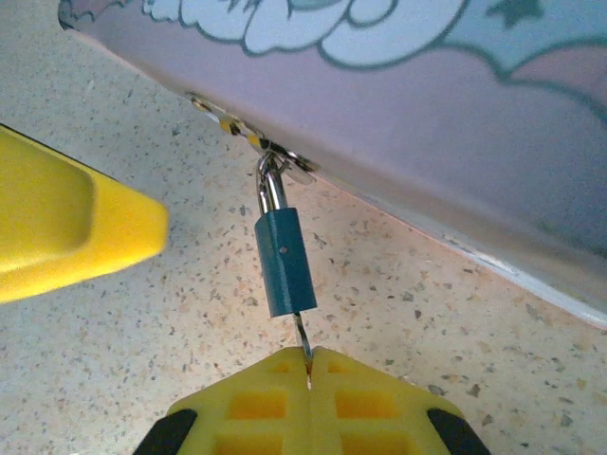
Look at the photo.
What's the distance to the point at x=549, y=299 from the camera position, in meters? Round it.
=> Approximately 0.09 m.
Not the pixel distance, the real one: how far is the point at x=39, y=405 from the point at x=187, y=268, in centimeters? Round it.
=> 12 cm
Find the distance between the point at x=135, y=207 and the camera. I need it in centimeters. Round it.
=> 9 cm, roughly.
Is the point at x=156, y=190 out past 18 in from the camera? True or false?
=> false
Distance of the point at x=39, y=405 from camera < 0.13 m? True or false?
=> false
